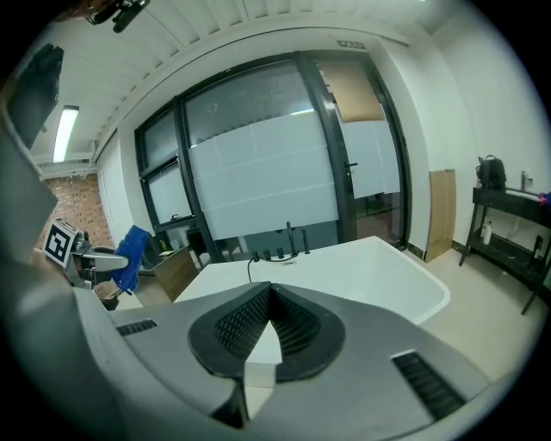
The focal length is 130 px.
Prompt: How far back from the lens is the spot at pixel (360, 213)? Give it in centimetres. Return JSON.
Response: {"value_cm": 101.1}

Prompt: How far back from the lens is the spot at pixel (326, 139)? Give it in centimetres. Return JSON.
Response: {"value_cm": 86.4}

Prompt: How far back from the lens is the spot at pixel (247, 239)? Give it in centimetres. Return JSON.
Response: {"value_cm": 120.6}

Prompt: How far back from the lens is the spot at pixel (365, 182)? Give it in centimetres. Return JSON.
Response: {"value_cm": 90.4}

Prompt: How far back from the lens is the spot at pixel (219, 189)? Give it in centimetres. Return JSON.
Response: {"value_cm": 111.8}

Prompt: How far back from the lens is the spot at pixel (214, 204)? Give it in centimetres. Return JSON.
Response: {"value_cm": 116.6}

